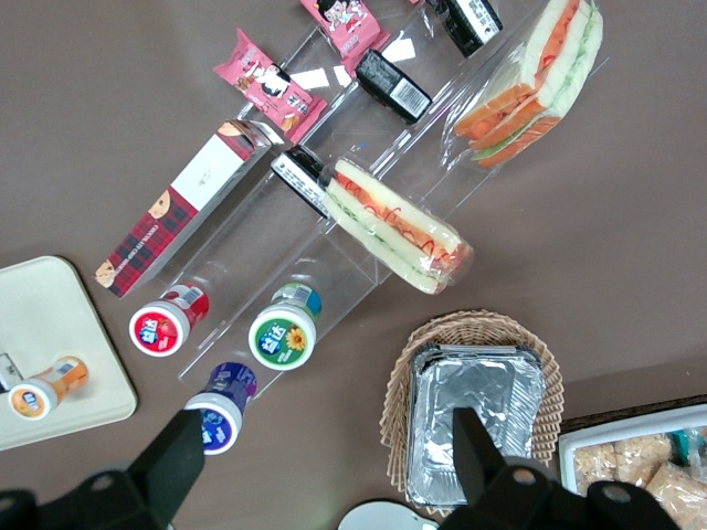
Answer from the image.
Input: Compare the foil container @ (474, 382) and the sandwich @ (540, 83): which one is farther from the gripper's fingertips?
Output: the foil container
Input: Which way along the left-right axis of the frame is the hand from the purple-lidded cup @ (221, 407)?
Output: right
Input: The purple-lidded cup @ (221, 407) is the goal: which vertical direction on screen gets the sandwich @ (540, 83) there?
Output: down
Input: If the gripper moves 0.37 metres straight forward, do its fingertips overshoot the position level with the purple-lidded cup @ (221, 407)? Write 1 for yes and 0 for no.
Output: 1
